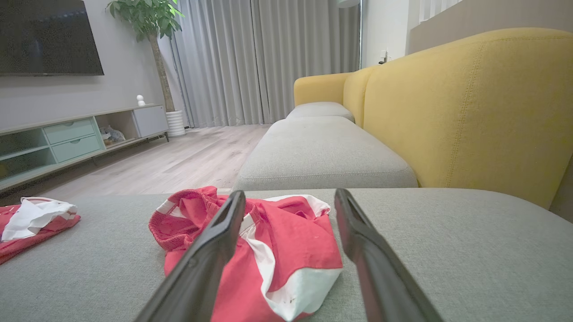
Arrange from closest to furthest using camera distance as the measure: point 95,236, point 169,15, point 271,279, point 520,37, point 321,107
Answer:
point 271,279 → point 95,236 → point 520,37 → point 321,107 → point 169,15

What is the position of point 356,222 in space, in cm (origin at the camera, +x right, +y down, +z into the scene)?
(2.6, 1.6, 8.3)

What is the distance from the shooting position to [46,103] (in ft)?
6.028

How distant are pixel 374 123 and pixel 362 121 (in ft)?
1.207

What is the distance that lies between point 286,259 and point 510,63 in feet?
2.027

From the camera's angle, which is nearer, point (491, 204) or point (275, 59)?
point (491, 204)

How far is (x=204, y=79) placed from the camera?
142.72 inches

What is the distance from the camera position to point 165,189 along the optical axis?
1.479 metres

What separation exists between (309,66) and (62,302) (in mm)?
3722

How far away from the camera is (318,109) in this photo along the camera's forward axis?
2071mm

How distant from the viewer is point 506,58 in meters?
0.443

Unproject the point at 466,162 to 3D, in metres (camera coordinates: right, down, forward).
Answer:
(0.440, -0.042, 0.530)

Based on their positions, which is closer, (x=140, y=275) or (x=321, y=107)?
(x=140, y=275)

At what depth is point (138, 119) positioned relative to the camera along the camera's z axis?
2.429 metres

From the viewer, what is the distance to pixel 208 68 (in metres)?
3.556

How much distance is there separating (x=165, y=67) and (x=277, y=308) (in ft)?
13.205

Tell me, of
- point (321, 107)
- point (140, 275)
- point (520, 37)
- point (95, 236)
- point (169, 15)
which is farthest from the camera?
point (169, 15)

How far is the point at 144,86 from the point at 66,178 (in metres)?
1.671

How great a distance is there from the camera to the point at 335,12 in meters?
3.091

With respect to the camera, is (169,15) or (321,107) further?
(169,15)

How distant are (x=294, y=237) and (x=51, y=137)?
91.02 inches

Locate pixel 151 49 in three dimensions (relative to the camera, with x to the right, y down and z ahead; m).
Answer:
(-1.924, -1.850, 3.066)

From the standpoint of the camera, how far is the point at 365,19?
2839mm
